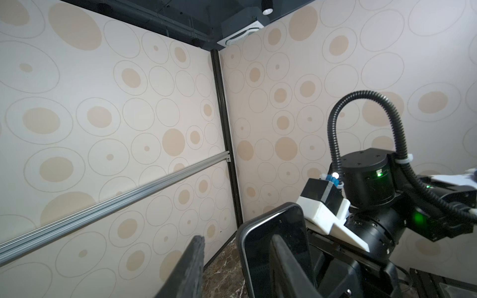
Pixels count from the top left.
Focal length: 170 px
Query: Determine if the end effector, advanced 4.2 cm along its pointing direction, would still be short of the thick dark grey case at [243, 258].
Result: No
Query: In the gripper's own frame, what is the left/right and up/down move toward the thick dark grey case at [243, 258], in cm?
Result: 0.7 cm right, then 5.0 cm down
